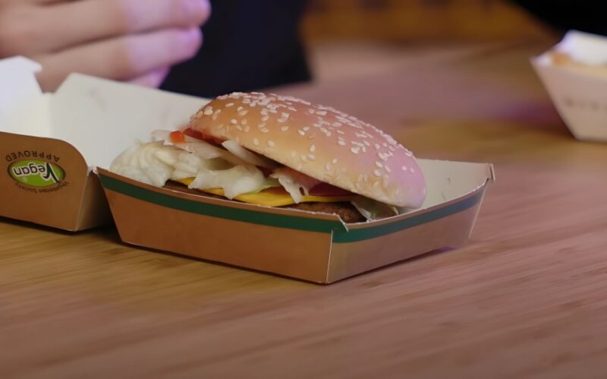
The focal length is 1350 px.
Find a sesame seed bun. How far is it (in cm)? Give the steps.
Location: (318, 145)
Edges: (204, 106), (425, 186)
Size in the image = √((425 − 204)² + (186 − 106)²) = 235 px
True size ≈ 11.2 cm
Depth = focal length × true size / size in the image = 1350 × 11.2 / 235 = 64.3 cm
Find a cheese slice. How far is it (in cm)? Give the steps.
Location: (273, 196)
Edges: (176, 181), (355, 197)
Size in the image = √((355 − 176)² + (197 − 181)²) = 180 px
True size ≈ 8.4 cm
Depth = focal length × true size / size in the image = 1350 × 8.4 / 180 = 63.0 cm
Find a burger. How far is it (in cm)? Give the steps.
Location: (281, 158)
Edges: (124, 151), (422, 174)
Size in the image = √((422 − 124)² + (174 − 151)²) = 299 px
True size ≈ 14.3 cm
Depth = focal length × true size / size in the image = 1350 × 14.3 / 299 = 64.6 cm
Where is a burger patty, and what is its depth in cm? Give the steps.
Location: (309, 206)
Edges: (165, 185), (365, 219)
Size in the image = √((365 − 165)² + (219 − 185)²) = 203 px
True size ≈ 9.7 cm
Depth = focal length × true size / size in the image = 1350 × 9.7 / 203 = 64.5 cm
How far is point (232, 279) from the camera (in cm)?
62.7
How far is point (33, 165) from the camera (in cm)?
67.0
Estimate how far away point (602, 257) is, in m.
0.670
